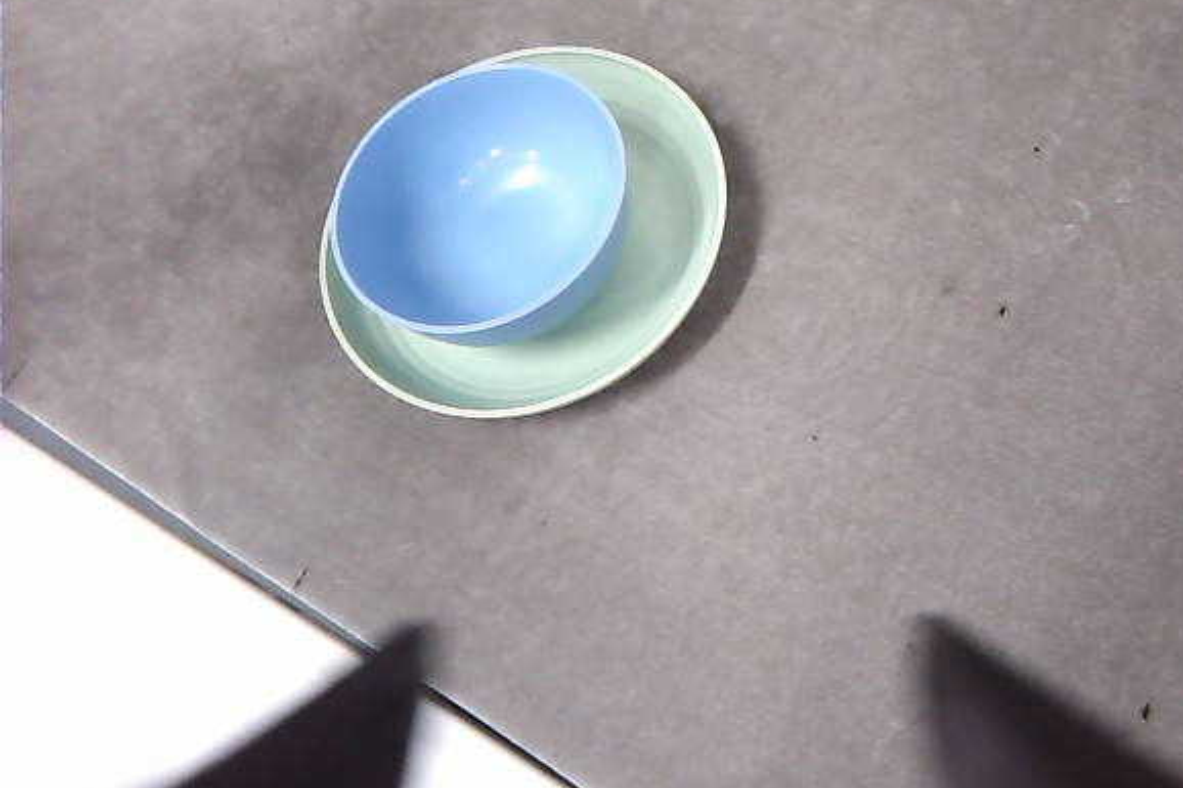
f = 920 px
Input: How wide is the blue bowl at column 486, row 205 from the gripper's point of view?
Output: About 12.8 centimeters.
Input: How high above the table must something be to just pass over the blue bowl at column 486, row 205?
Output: About 5.7 centimeters.
